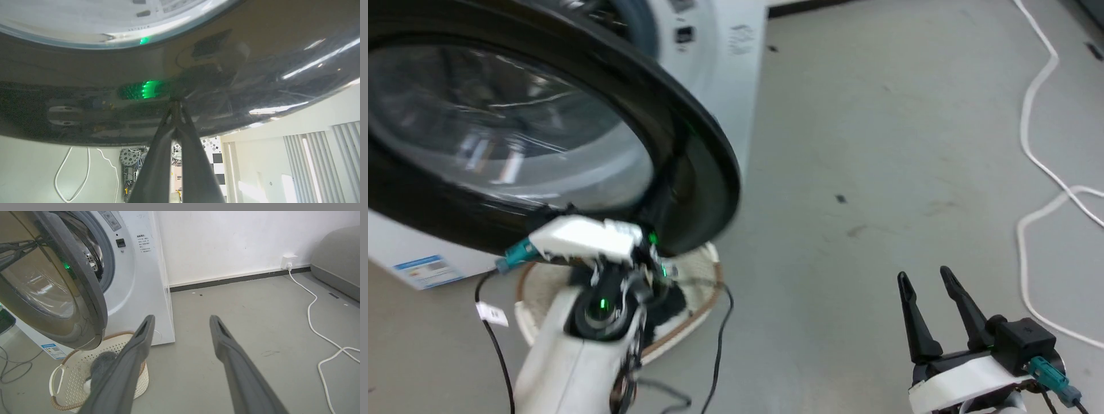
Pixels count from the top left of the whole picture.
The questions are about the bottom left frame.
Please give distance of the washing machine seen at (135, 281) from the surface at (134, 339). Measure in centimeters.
About 40.3 centimeters.
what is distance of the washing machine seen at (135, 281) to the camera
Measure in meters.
Estimated at 0.455 meters.
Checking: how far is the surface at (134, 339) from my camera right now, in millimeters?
Estimated at 87 millimeters.
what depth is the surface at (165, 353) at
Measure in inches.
Roughly 25.6 inches.
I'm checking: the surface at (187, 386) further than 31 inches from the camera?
nope
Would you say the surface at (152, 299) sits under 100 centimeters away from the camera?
yep
